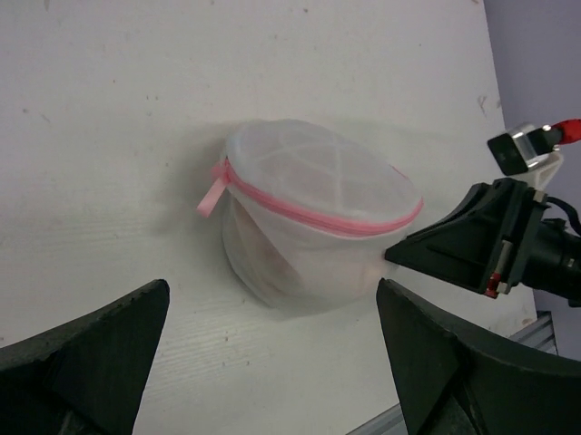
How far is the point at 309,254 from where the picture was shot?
0.884 feet

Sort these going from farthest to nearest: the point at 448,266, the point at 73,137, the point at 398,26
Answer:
the point at 398,26
the point at 448,266
the point at 73,137

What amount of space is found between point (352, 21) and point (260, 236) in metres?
0.370

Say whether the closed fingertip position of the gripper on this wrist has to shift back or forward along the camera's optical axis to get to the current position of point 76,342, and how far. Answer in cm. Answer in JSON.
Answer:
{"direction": "back", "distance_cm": 6.7}

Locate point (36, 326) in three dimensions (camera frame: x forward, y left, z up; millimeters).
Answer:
(236, 175, -72)

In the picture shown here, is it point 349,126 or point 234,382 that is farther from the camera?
point 349,126

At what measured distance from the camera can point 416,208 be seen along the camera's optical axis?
0.955 ft

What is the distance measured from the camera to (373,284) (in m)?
0.318

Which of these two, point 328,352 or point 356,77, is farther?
point 356,77

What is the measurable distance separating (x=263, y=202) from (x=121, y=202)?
0.390 ft

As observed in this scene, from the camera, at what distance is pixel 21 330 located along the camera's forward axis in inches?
9.09

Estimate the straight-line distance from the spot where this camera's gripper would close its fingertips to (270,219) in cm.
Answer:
11.1

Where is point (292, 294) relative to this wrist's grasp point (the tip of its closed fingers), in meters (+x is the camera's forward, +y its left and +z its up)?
(0.150, -0.005, -0.038)

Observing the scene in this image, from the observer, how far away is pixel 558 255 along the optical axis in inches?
11.62

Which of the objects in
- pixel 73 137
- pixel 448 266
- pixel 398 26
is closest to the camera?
pixel 73 137

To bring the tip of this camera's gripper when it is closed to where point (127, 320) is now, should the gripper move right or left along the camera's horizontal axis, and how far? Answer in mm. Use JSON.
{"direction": "left", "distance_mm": 44}

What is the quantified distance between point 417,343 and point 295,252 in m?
0.169

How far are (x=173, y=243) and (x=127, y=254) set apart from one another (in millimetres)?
37

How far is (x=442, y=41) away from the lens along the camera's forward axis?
0.628 m

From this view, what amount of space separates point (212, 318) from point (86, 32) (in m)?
0.256

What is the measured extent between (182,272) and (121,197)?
78mm

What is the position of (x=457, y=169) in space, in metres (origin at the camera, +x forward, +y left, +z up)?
(0.596, -0.272, 0.085)

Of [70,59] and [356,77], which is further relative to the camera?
[356,77]

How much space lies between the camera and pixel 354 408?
392mm

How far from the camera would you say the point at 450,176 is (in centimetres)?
58.1

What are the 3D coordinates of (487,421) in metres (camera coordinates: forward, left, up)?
(0.068, -0.037, -0.039)

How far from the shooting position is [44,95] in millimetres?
256
